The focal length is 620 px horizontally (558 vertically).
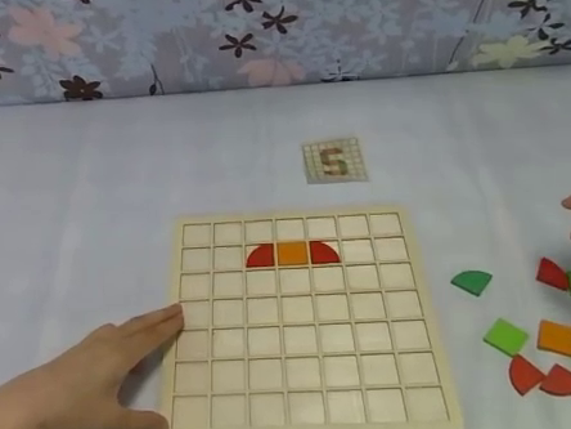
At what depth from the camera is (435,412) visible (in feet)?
1.604

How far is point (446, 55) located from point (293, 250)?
319 millimetres

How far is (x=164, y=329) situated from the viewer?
20.04 inches

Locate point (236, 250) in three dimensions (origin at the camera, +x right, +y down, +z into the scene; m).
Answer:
(-0.047, 0.036, 0.582)

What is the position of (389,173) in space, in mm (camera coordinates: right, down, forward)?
(103, -47, 636)

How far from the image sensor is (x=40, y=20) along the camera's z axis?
60.4cm

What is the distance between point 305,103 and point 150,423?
41.6 centimetres

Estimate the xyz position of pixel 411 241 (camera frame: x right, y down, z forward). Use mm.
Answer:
(113, 25, 584)

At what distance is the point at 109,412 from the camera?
1.443 ft

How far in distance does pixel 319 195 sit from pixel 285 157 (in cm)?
6.8

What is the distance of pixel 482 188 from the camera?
2.016ft

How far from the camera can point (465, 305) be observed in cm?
54.1

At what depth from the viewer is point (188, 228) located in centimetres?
59.8

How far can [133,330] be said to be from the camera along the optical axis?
49.1 cm

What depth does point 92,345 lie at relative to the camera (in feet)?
1.510
